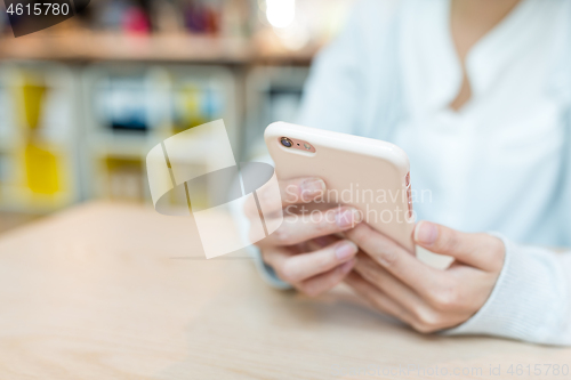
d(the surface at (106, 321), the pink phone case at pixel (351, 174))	6 inches.
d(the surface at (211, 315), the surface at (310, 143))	5 inches.
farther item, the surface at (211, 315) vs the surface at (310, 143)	The surface at (211, 315).
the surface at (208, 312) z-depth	14 inches.
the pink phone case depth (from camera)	12 inches.
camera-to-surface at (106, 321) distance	14 inches.
